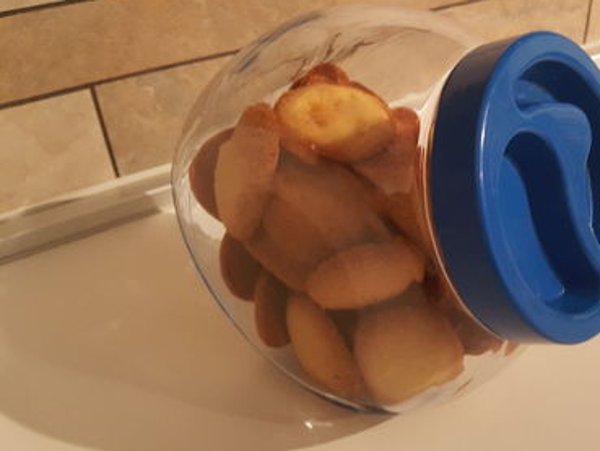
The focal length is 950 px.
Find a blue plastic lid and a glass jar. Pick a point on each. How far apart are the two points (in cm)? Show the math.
Blue plastic lid: at (534, 189), depth ≈ 36.5 cm
Glass jar: at (407, 202), depth ≈ 36.6 cm
Offset across the image ≈ 4.9 cm
Depth offset = 36.6 - 36.5 = 0.1 cm
Total distance = sqrt(offset across the image^2 + depth offset^2) = sqrt(4.9^2 + 0.1^2) = 4.9 cm
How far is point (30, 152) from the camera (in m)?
0.491
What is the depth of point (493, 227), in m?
0.335
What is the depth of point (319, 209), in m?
0.365
